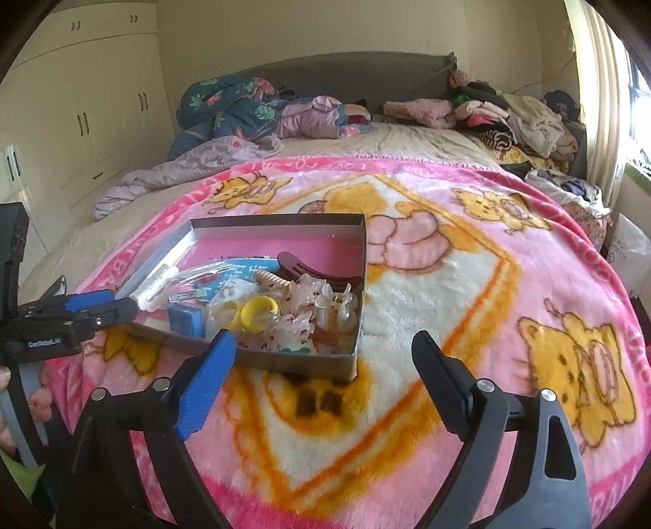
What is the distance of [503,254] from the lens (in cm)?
29.6

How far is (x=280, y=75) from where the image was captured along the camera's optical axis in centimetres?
162.7

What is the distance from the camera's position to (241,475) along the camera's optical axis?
5.40 inches

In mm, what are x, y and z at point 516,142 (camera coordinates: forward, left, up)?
(1044, -1192, 769)

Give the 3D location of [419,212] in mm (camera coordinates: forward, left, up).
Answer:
(409, -168, 96)

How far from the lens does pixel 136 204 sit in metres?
0.763

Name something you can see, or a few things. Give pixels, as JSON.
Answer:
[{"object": "dark brown hair clip", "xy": [309, 269]}]

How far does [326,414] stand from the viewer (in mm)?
176

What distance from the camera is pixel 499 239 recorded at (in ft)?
1.070

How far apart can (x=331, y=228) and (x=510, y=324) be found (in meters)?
0.267

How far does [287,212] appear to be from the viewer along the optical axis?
448 millimetres

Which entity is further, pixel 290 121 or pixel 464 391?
pixel 290 121

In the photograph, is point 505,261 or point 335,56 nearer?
point 505,261

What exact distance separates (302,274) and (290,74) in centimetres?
210.2

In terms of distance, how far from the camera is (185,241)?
1.252 feet

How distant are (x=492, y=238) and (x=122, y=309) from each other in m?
0.473

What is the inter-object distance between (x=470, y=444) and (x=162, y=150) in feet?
10.279

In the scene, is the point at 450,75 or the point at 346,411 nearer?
the point at 346,411
